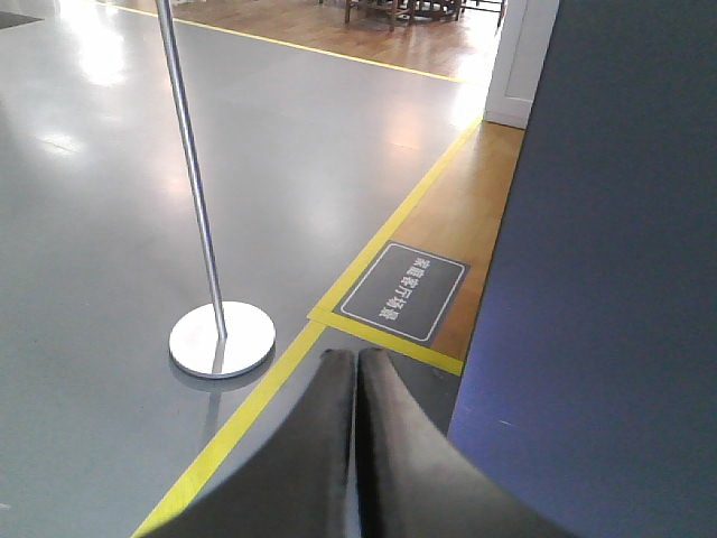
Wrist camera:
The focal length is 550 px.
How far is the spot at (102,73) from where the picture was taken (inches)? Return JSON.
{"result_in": 133.7}
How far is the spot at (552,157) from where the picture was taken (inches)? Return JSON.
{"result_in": 18.9}
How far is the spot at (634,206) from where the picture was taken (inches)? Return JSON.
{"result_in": 18.5}
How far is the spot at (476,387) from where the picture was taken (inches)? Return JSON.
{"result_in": 25.8}
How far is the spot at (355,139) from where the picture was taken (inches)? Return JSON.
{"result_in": 108.4}
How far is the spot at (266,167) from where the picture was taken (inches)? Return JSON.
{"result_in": 96.2}
